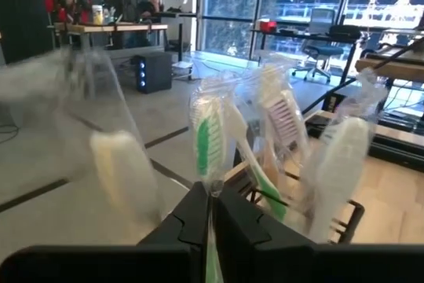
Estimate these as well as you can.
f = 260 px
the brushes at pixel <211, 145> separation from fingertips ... 25mm
